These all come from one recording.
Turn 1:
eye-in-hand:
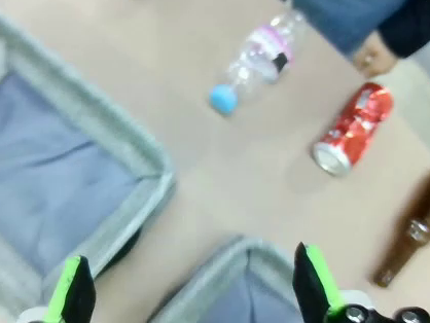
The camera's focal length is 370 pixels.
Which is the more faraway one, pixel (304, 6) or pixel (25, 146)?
pixel (304, 6)
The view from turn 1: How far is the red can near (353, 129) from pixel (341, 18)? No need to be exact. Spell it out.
three hundred three millimetres
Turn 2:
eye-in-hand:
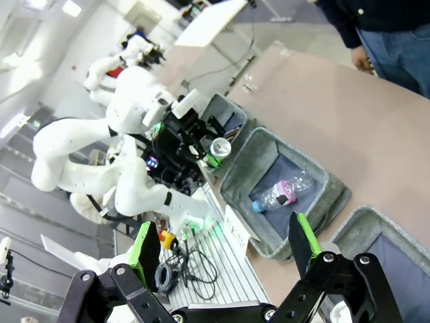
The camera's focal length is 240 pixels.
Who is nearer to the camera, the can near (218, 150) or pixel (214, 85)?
the can near (218, 150)
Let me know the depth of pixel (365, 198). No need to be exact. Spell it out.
four hundred forty-nine millimetres
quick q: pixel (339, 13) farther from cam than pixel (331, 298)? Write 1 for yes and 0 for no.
1
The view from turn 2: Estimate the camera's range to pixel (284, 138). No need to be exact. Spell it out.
seven hundred twelve millimetres
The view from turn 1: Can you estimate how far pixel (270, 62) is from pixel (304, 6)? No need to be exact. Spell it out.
two hundred seventy-five millimetres
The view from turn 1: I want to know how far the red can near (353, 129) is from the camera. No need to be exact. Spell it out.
four hundred twenty-three millimetres
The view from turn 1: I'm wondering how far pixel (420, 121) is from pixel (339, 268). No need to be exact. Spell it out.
one thousand three hundred sixty-one millimetres
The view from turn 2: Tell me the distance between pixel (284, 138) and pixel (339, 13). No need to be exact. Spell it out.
four hundred twenty-three millimetres
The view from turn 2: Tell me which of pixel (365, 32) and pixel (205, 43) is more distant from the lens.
pixel (205, 43)
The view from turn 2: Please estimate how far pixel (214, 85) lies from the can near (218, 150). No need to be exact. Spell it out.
one thousand seven hundred sixteen millimetres
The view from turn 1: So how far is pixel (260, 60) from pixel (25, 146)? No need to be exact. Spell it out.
two hundred ninety-two millimetres
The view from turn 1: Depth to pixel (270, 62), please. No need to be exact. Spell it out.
four hundred thirty millimetres
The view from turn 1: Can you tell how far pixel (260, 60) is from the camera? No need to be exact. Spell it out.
four hundred twenty-six millimetres
